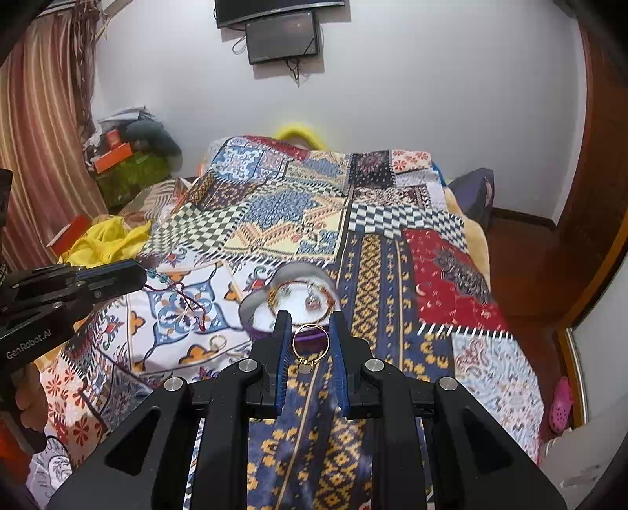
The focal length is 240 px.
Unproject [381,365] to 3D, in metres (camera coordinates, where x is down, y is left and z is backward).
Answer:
(0.038, -0.027, -0.077)

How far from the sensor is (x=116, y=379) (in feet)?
0.548

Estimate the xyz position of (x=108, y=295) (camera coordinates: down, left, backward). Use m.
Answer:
(0.022, 0.121, -0.111)

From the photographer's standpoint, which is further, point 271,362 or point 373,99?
point 373,99

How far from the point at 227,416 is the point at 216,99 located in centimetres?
169.3

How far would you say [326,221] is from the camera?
1.179 feet

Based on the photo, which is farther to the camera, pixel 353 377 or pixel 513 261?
pixel 513 261

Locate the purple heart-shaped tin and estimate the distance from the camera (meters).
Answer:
(251,308), 0.235 meters

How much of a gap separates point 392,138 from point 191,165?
1.423 meters

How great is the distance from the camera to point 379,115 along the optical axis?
1.158m

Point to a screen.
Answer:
[281,37]

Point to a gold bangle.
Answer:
(295, 348)

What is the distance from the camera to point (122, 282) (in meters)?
0.121

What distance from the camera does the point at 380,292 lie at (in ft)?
0.833

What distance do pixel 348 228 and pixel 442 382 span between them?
0.301 metres

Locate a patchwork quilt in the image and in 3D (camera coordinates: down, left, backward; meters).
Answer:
[392, 274], at (0.018, -0.101, -0.269)

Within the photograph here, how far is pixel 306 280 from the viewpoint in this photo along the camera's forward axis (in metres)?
0.255

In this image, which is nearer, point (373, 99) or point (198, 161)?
point (373, 99)

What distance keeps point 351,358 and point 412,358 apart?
13.8cm

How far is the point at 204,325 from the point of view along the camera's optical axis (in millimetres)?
247

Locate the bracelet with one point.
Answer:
(184, 294)

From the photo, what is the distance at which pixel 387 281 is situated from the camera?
0.264 metres
